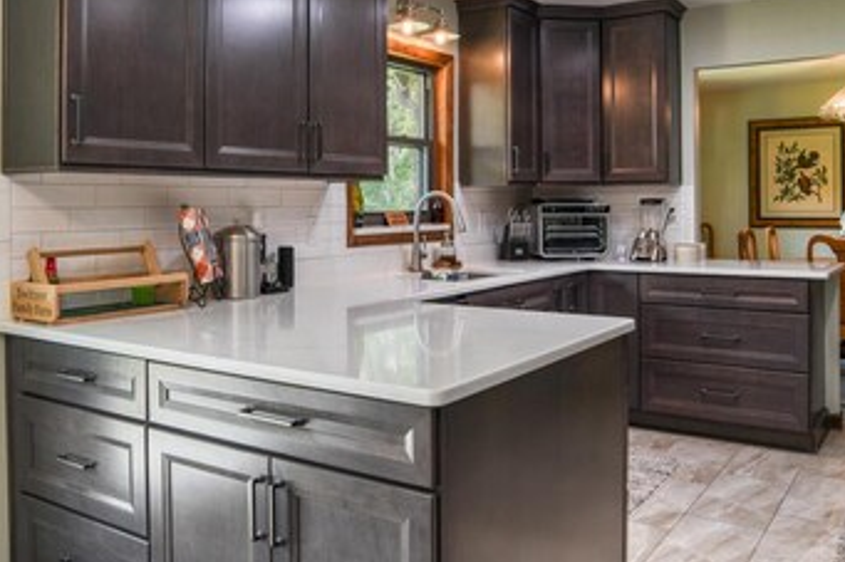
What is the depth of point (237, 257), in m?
2.986
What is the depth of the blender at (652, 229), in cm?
493.8
